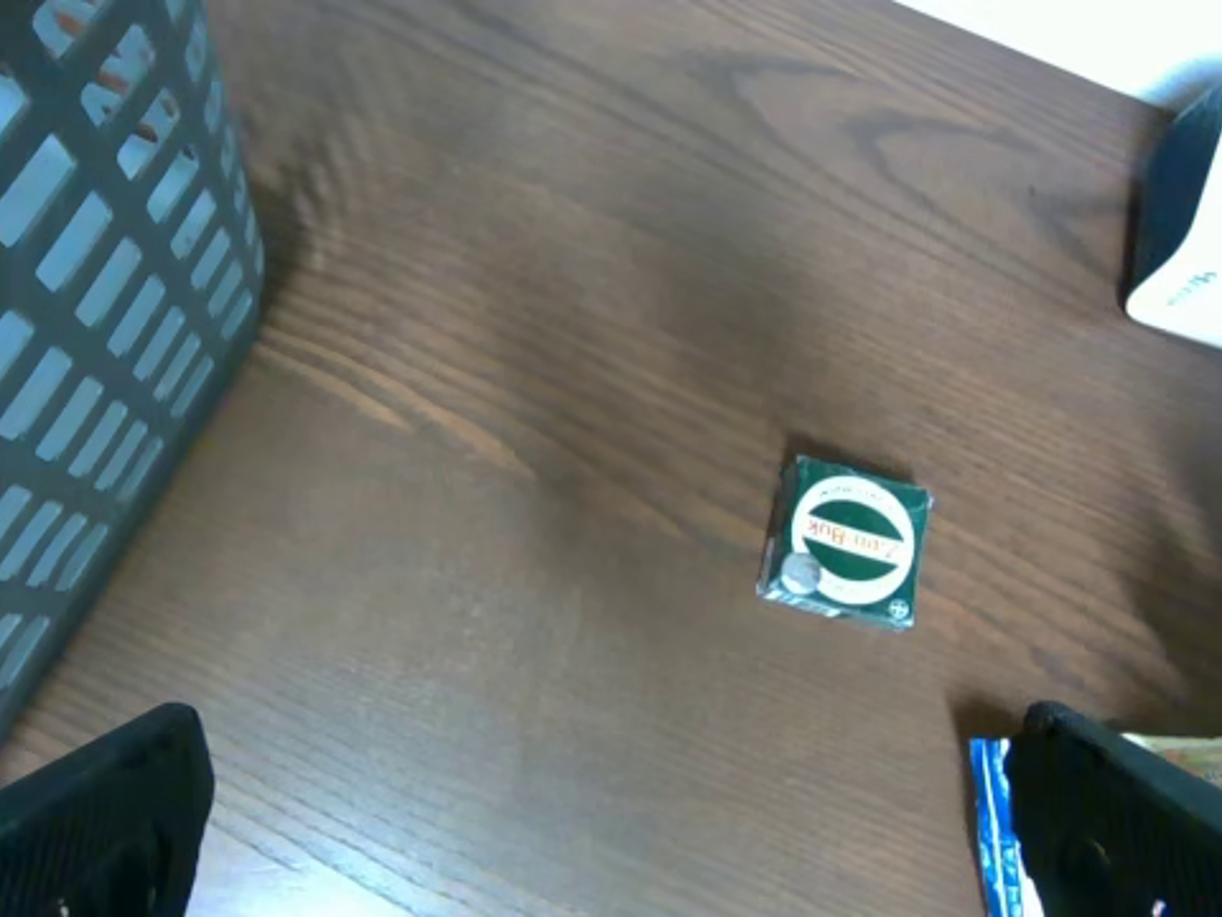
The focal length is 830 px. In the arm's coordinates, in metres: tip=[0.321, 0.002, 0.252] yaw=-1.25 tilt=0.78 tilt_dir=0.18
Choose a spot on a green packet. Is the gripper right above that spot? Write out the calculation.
Green packet: at (846, 520)
Going straight down, the gripper lands at: (507, 734)
Gap right in the picture ≈ 0.141 m
Gap up in the picture ≈ 0.089 m
Picture right, in the arm's axes = (cos(yaw), sin(yaw)) = (cos(-1.25), sin(-1.25)) = (0.315, -0.949)
Picture up, in the arm's axes = (-sin(yaw), cos(yaw)) = (0.949, 0.315)
Move = gap right × picture right + gap up × picture up = 0.141 × (0.315, -0.949) + 0.089 × (0.949, 0.315) = (0.129, -0.106) m
New position = tip + move = (0.321, 0.002) + (0.129, -0.106) = (0.450, -0.104) m
Distance to move = √(0.129² + (-0.106)²) = 0.167 m
Lined up (within 0.02 m)? 0.167 ≥ 0.02, so no
